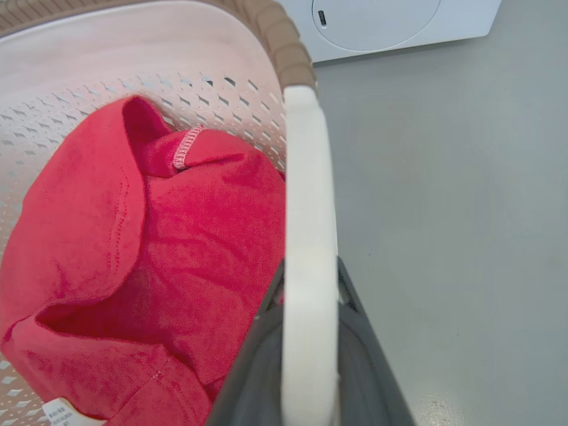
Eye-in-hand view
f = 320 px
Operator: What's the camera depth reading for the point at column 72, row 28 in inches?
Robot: Around 5.1 inches.
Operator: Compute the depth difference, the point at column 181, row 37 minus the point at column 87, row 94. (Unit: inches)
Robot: Around -1.6 inches.
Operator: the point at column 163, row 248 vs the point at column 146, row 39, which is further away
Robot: The point at column 163, row 248.
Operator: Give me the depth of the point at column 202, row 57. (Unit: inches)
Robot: Around 5.4 inches.
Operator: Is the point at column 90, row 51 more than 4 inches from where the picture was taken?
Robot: Yes.
